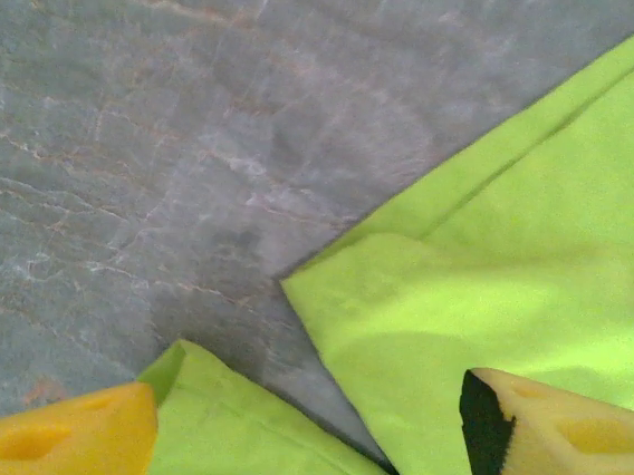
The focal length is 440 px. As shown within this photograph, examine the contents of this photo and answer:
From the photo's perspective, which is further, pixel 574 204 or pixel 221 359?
pixel 574 204

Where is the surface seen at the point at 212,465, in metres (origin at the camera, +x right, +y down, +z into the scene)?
(-0.039, 0.086, 0.164)

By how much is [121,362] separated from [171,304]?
3.1 cm

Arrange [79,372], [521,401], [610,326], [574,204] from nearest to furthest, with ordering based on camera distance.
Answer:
1. [521,401]
2. [79,372]
3. [610,326]
4. [574,204]

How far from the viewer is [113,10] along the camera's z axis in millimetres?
184

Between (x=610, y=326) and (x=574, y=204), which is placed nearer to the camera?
(x=610, y=326)

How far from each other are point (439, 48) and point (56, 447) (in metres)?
0.219

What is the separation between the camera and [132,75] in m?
0.185

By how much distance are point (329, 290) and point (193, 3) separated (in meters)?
0.140

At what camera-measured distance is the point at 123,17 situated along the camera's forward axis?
0.185 meters

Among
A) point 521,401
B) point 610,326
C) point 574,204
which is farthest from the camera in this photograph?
point 574,204

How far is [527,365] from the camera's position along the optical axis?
0.636 ft

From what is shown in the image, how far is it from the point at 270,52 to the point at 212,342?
132 mm

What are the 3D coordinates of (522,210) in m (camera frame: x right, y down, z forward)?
(0.102, -0.014, 0.221)

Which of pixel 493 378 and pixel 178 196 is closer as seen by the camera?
pixel 493 378

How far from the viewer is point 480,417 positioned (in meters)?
0.085

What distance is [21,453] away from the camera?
71 millimetres

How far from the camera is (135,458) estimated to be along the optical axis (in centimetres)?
8.3

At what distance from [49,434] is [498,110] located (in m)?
0.223

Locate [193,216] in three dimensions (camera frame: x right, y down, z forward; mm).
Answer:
(-54, -9, 188)

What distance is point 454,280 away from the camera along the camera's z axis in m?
0.188

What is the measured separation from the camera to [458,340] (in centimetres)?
19.0

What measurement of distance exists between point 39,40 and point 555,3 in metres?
0.250
